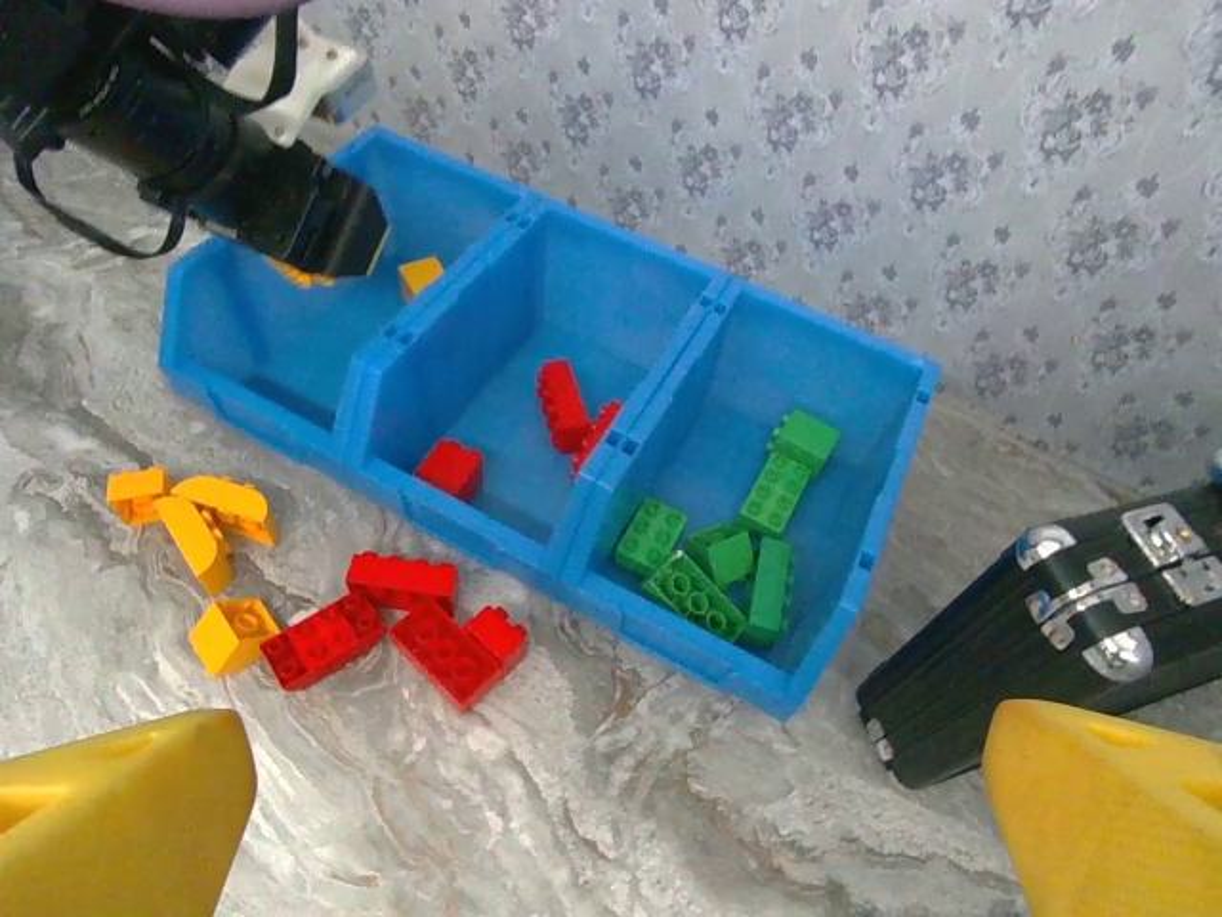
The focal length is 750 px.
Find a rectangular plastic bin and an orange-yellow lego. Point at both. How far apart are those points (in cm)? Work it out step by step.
Rectangular plastic bin: at (367, 362), depth ≈ 43.4 cm
Orange-yellow lego: at (239, 507), depth ≈ 46.1 cm
Gap in the image plane ≈ 12.4 cm
Depth gap = 46.1 − 43.4 = 2.7 cm
Straight-line distance = √(gap in the image plane² + depth gap²) = √(12.4² + 2.7²) = 12.7 cm
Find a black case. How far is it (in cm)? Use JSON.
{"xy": [1096, 616], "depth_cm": 27.3}
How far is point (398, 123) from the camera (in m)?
0.744
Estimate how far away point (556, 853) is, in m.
0.397
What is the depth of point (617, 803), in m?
0.415
